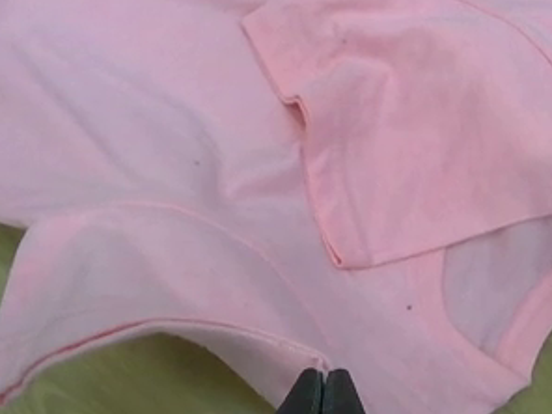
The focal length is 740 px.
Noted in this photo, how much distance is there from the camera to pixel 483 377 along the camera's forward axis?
1.271ft

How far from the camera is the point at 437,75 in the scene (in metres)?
0.403

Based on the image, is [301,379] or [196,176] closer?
[301,379]

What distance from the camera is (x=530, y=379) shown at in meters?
0.397

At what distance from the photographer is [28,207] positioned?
1.262 ft

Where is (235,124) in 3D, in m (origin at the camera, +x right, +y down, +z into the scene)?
(-0.020, -0.043, 0.406)

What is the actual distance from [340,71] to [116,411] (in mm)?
215

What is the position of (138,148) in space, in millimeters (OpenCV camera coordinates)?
(-70, -29, 397)

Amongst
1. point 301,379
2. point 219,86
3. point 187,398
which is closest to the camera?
point 301,379

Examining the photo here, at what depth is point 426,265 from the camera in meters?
0.401

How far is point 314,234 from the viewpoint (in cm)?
39.9

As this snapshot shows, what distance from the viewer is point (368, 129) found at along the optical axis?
412 mm

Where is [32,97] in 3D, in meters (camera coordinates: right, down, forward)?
(-0.123, -0.054, 0.398)

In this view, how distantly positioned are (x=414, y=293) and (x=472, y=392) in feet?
0.206

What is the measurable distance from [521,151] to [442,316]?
0.097 m

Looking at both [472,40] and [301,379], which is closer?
[301,379]

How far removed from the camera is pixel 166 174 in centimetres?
39.6

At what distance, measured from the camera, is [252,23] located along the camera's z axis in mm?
413

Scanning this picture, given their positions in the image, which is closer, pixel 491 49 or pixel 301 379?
pixel 301 379

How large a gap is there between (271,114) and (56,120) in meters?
0.110

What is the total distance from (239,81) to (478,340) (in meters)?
0.193

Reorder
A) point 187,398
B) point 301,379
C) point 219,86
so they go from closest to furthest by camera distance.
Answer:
point 301,379, point 187,398, point 219,86

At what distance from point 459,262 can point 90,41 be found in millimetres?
229
